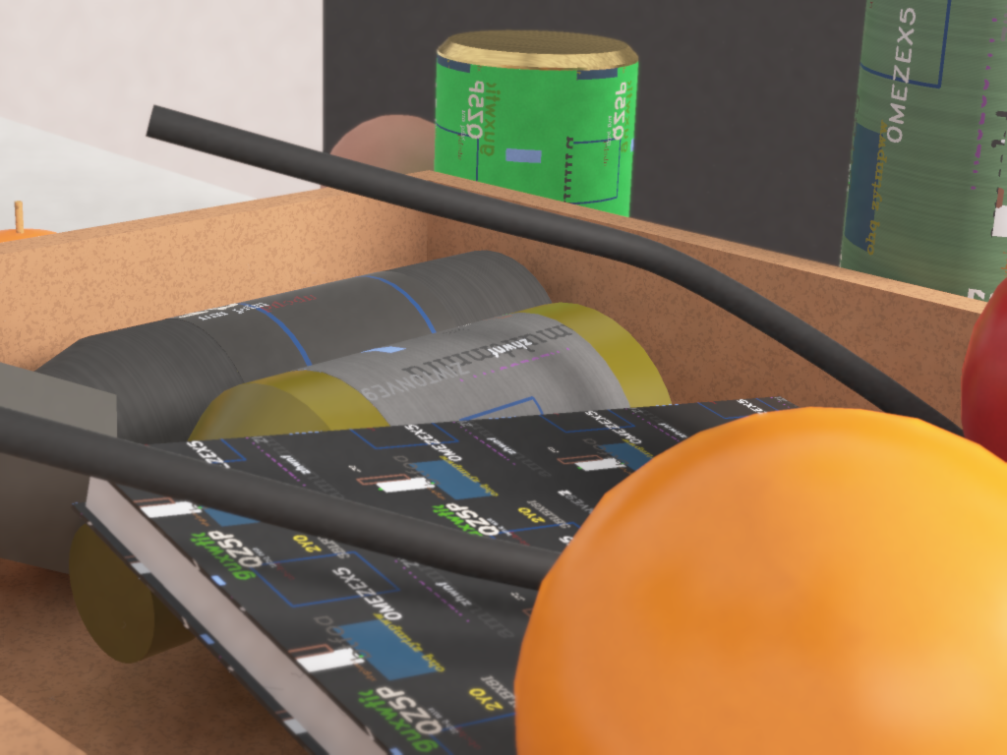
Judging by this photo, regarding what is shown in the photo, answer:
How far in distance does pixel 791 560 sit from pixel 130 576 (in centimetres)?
19.2

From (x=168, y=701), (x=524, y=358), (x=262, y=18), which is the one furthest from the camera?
(x=262, y=18)

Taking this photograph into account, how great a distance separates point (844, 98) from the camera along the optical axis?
2.712 m

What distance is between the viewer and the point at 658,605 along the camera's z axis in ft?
0.589

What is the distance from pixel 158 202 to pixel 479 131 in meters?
0.287

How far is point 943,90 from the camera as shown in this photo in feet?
1.417

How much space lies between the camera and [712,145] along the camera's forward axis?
9.216 ft

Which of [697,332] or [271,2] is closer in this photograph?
[697,332]

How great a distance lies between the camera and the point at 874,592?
172mm

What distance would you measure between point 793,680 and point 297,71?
157.4cm

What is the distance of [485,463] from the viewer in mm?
342

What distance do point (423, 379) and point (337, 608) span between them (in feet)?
0.371

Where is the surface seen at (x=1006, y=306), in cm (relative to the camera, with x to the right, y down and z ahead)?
(9.2, -1.3, 31.1)

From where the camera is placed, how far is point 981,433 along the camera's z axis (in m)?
0.312

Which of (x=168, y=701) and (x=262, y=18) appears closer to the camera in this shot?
(x=168, y=701)

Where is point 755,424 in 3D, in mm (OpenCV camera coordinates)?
(29, 5, 198)

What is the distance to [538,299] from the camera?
0.499m

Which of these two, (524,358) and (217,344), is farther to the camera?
(217,344)

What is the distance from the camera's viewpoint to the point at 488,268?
49.9 cm

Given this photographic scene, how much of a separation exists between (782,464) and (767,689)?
27mm

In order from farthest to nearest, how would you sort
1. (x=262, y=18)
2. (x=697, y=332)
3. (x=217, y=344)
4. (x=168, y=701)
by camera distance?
(x=262, y=18) → (x=697, y=332) → (x=217, y=344) → (x=168, y=701)

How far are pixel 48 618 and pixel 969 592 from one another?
0.282m

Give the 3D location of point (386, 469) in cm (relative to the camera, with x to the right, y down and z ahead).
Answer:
(-2.3, 1.8, 32.8)
